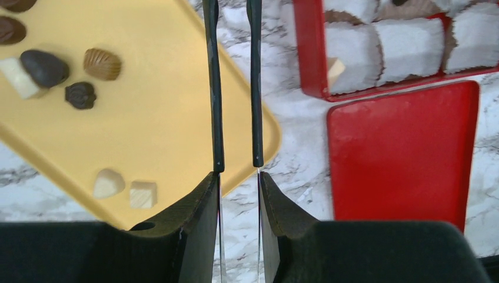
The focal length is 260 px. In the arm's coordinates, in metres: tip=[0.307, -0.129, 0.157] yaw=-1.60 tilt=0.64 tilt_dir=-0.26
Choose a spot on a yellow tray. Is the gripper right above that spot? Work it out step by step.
Yellow tray: pixel (165, 118)
Where the gripper would land: (222, 130)
Gap right in the picture ~ -0.060 m
Gap up in the picture ~ 0.015 m
Picture right, in the arm's axes = (cos(yaw), sin(yaw)) = (cos(-1.60), sin(-1.60)) = (-0.029, -1.000)
Picture up, in the arm's axes = (-sin(yaw), cos(yaw)) = (1.000, -0.029)
Move = gap right * picture right + gap up * picture up = -0.060 * (-0.029, -1.000) + 0.015 * (1.000, -0.029) = (0.017, 0.060) m
Goal = tip + move = (0.307, -0.129) + (0.017, 0.060) = (0.324, -0.069) m
Length of the move = sqrt(0.017**2 + 0.060**2) = 0.062 m
Lined up (within 0.02 m)? 0.062 >= 0.02, so no
